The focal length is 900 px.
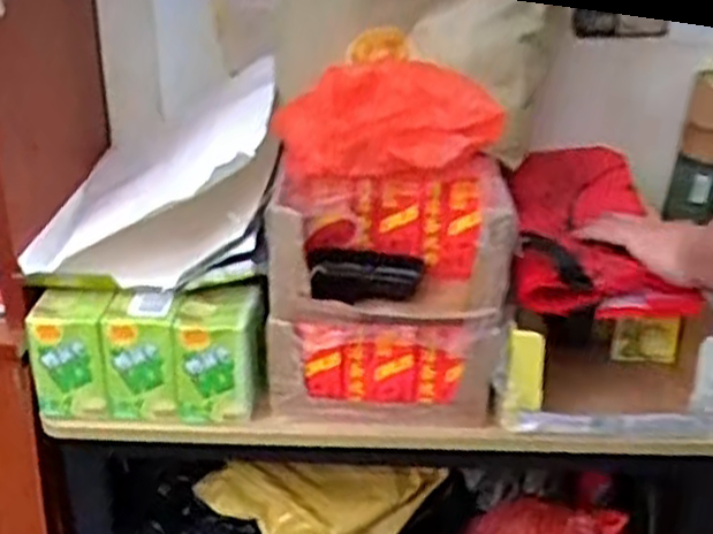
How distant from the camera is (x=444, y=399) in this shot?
2.765 ft

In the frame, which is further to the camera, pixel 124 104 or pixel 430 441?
pixel 124 104

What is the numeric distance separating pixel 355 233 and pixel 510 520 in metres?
0.431

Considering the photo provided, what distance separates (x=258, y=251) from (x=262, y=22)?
14.13 inches

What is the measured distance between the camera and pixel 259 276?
0.844 metres

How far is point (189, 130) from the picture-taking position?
3.313ft

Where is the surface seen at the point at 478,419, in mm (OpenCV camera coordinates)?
(115, 144, 850)

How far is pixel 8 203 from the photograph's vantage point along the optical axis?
0.830 meters

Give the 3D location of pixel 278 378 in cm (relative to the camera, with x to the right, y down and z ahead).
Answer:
(-7.3, 10.4, 84.8)

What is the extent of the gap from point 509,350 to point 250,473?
1.237ft

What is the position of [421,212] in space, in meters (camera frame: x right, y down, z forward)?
(0.062, -0.053, 0.873)

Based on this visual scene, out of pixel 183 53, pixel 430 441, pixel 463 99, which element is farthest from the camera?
pixel 183 53

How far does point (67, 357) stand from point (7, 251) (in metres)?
0.113

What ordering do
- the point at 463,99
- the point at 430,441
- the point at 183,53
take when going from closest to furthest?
the point at 463,99 < the point at 430,441 < the point at 183,53

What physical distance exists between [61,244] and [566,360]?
1.596 feet

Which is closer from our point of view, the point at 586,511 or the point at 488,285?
the point at 488,285

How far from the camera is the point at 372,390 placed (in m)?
0.846

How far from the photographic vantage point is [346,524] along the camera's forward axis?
3.301 ft

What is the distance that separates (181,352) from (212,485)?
1.007ft

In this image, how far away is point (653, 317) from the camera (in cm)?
82.9

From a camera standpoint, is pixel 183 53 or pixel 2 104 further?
pixel 183 53

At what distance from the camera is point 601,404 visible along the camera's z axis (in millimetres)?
886

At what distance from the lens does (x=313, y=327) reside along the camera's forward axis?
0.818 metres
